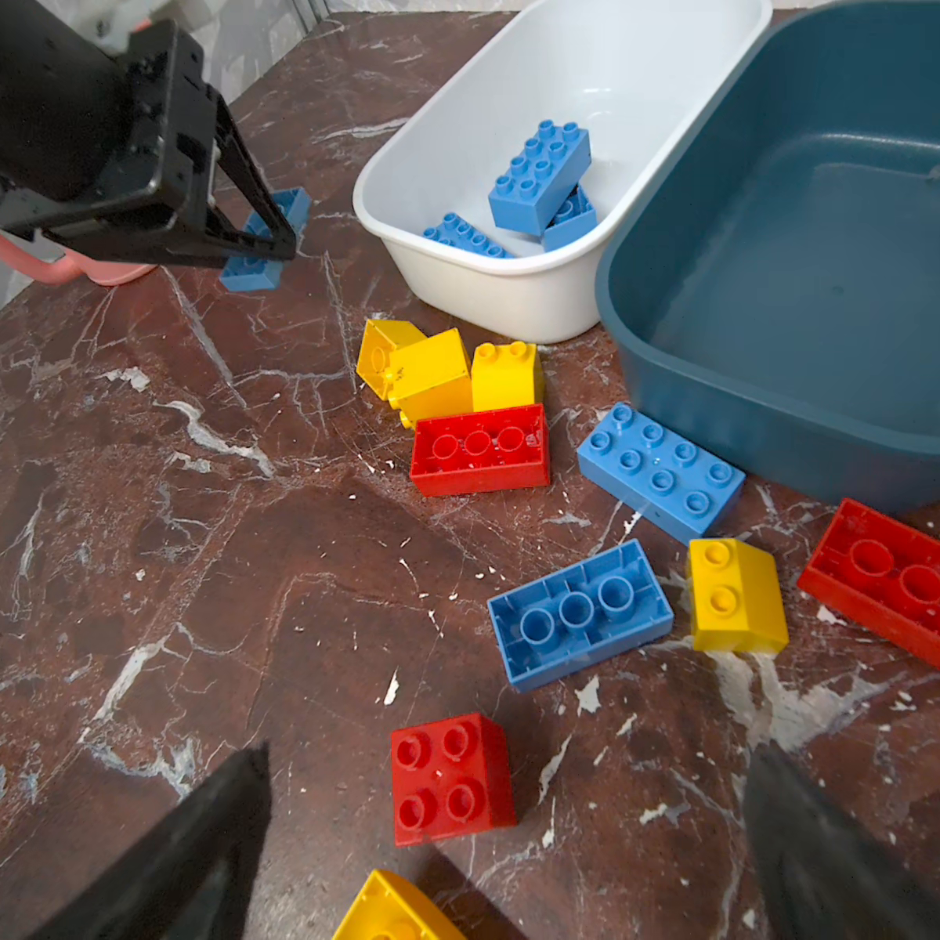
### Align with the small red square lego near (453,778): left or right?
The answer is left.

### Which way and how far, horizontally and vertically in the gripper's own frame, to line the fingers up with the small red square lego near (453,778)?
The gripper should go 1.6 centimeters to the left and 6.9 centimeters down.

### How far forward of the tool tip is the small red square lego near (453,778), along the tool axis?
About 4.8 centimeters along the axis.

